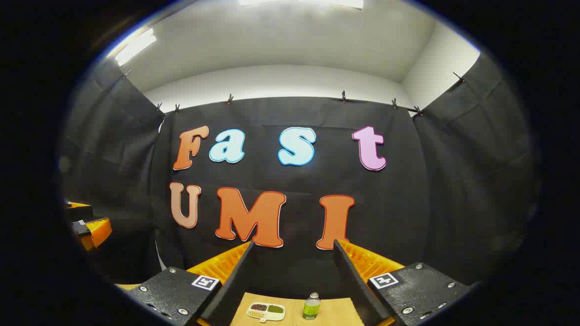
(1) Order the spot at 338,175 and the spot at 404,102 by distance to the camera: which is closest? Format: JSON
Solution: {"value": "spot at 338,175"}
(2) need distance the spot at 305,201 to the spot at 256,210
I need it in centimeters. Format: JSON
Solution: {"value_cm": 23.6}
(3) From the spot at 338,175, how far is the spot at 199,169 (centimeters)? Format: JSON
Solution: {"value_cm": 74.9}
